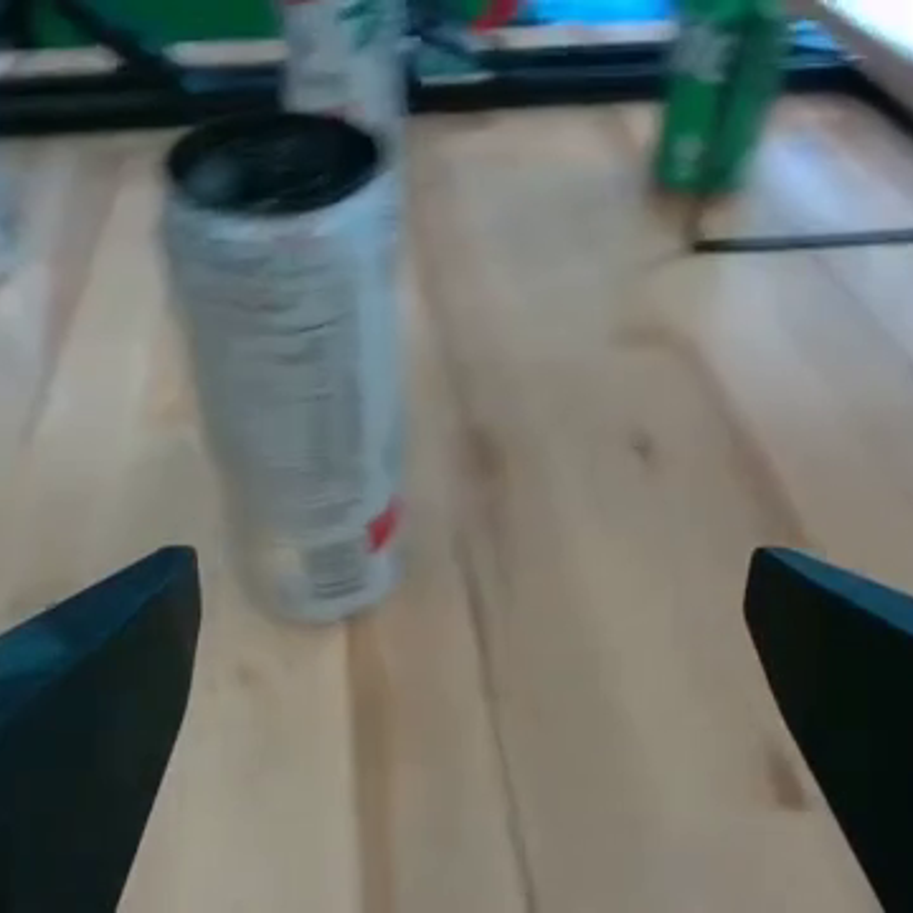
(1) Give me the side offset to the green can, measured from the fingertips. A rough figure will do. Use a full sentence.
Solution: The lateral move that lines the hand up with the green can is 6 inches right.
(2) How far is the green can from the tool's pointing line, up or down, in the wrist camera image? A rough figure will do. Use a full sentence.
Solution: For the arm to point straight at the green can, its up/down shift in the gripper's own frame is 4 inches up.
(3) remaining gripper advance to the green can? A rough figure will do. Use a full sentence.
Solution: Depth-wise, along the approach, the green can lies in front of the fingers by 15 inches.
